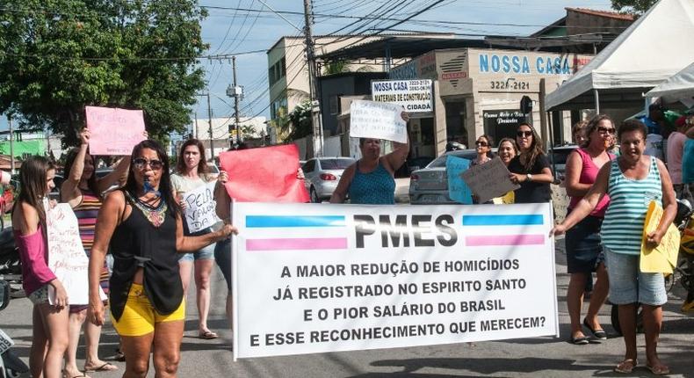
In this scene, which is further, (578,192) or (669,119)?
(669,119)

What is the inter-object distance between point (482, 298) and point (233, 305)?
1602 mm

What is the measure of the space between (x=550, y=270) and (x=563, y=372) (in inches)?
31.8

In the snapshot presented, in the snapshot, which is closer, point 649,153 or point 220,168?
point 220,168

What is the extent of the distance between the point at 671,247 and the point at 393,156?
201 centimetres

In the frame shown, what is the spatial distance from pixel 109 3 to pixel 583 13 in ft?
77.2

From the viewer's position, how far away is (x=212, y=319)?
8742 millimetres

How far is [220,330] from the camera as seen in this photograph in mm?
8031

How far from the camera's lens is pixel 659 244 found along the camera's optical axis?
18.4 feet

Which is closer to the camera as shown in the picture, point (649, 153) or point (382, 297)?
point (382, 297)

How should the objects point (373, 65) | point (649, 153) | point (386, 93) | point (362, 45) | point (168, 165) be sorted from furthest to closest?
point (373, 65)
point (362, 45)
point (386, 93)
point (649, 153)
point (168, 165)

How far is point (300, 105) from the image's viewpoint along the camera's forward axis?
5431 centimetres

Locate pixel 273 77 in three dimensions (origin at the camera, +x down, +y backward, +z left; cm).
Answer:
(-989, -7606, 653)

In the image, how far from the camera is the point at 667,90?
38.3ft

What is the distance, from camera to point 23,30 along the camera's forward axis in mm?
33219

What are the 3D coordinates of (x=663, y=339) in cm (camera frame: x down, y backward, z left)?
(120, -684, -253)

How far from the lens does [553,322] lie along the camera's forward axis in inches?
219

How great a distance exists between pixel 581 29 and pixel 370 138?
4059cm

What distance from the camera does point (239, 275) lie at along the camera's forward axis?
16.0 feet

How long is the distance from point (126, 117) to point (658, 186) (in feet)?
12.5

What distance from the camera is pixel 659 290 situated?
562 cm

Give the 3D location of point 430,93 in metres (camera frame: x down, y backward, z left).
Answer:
(-3.60, -32.31, -3.17)

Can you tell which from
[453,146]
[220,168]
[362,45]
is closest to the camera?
[220,168]
